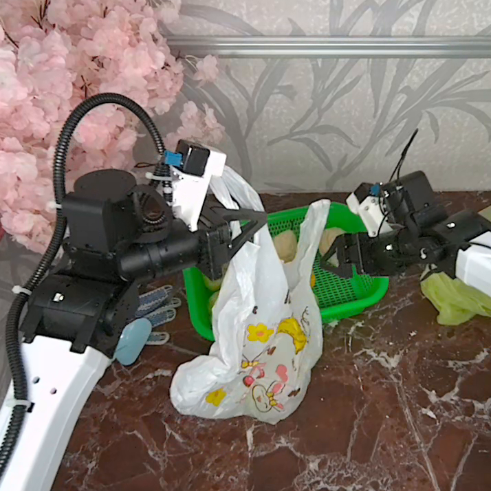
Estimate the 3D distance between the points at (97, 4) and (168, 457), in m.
0.720
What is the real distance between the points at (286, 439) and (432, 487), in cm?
25.0
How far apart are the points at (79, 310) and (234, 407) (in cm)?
40.5
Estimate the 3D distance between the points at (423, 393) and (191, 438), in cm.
41.6
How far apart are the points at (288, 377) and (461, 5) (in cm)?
73.0
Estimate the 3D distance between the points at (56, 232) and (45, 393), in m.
0.148
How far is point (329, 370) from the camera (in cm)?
94.4
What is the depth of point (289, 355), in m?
0.779
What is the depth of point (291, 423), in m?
0.876
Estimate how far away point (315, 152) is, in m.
1.187
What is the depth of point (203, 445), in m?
0.856
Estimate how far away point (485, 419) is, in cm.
88.4
